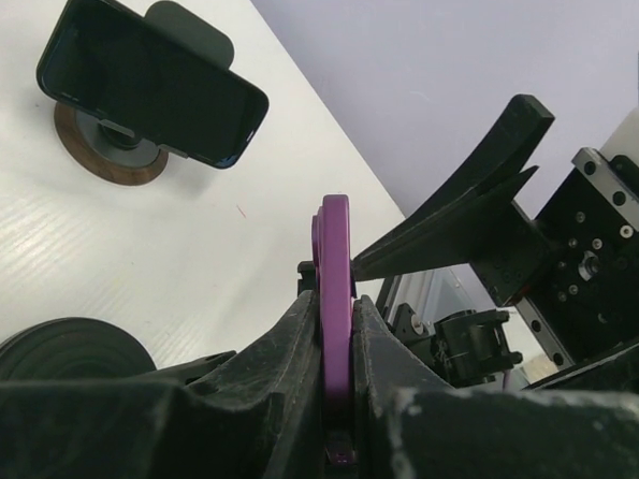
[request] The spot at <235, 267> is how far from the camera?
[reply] 0.454 m
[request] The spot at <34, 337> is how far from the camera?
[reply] 0.302 m
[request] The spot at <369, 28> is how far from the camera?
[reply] 0.670 m
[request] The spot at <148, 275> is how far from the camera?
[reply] 0.383 m
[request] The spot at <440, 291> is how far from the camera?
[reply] 0.780 m
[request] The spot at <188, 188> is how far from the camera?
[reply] 0.449 m
